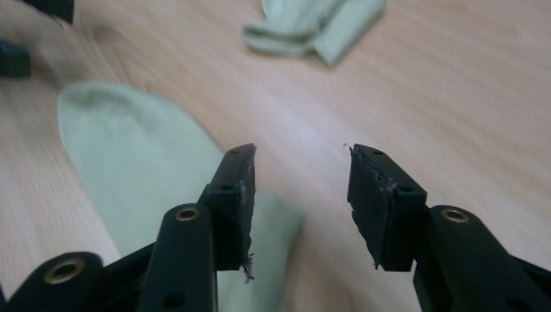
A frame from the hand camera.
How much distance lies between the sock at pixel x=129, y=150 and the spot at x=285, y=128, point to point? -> 0.099 m
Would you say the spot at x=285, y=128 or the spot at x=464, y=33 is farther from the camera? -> The spot at x=464, y=33
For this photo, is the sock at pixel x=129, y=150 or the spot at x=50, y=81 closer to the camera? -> The sock at pixel x=129, y=150
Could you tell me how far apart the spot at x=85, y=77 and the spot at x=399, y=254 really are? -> 0.238 m
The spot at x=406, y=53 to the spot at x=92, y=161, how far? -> 0.225 m
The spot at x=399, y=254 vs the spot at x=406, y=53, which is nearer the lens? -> The spot at x=399, y=254
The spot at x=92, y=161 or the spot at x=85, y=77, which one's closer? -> The spot at x=92, y=161
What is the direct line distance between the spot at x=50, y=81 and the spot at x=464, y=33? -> 0.315 m
